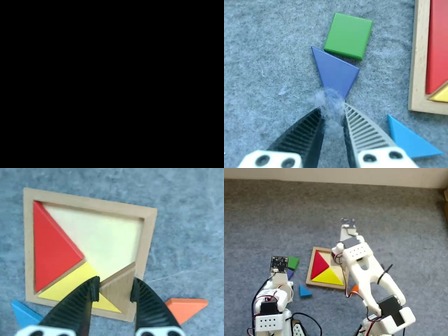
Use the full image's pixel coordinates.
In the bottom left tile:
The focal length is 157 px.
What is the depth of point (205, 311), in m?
0.17
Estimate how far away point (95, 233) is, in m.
0.15
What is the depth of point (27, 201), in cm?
14.3
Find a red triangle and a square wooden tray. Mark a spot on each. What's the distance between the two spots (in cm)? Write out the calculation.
Red triangle: at (53, 248), depth ≈ 15.2 cm
Square wooden tray: at (88, 203), depth ≈ 14.0 cm
Gap across the image ≈ 5.4 cm
Depth gap = 15.2 − 14.0 = 1.2 cm
Total distance = √(gap across the image² + depth gap²) = √(5.4² + 1.2²) = 5.5 cm
